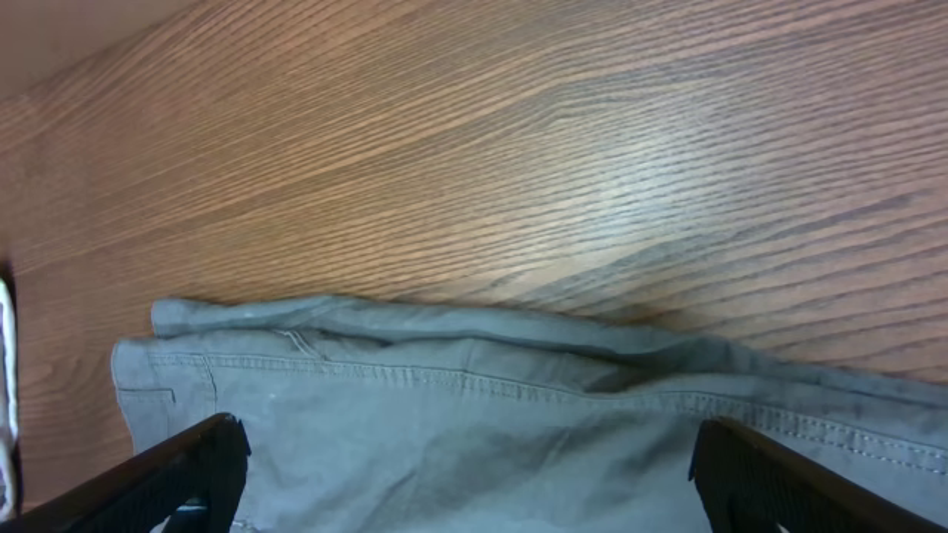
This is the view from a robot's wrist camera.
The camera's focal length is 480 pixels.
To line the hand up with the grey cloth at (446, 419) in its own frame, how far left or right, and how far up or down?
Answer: Left: 1.5 centimeters, then down: 13.0 centimeters.
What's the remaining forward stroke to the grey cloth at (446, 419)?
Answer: 14.8 centimeters.
